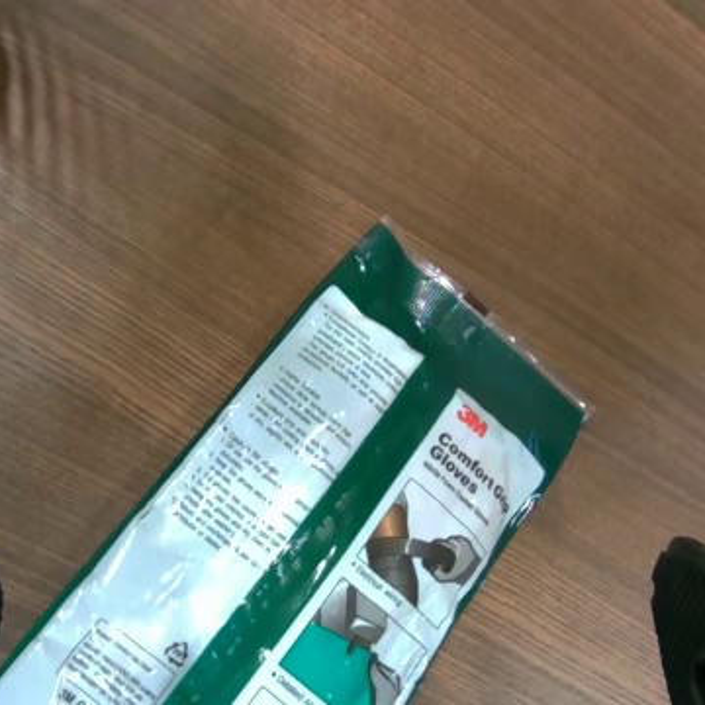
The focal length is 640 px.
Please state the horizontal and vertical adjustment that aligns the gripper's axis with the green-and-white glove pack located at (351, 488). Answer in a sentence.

Go 0.8 cm to the right and 8.6 cm down.

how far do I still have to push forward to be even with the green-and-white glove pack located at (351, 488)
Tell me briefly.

Roughly 13.2 cm.

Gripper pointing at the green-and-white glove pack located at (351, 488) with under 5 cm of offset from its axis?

No

